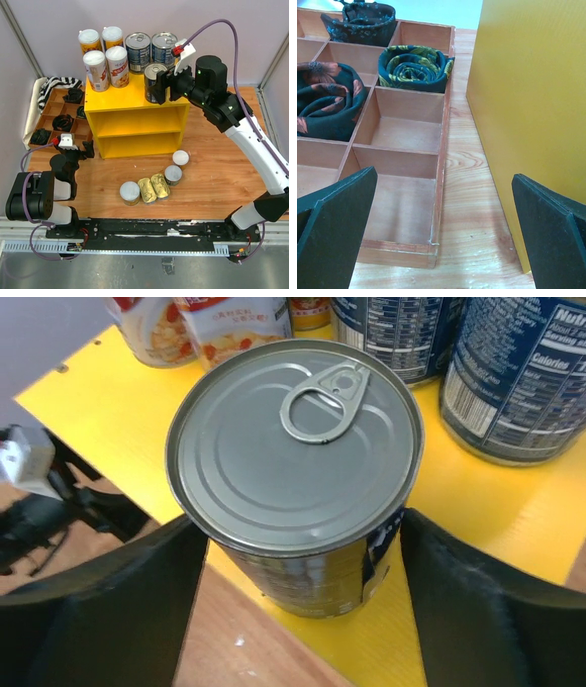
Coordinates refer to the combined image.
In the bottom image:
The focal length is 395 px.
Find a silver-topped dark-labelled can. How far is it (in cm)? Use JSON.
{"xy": [295, 443], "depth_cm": 10.7}
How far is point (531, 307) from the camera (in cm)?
14.2
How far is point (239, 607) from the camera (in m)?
0.530
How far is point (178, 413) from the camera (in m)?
0.112
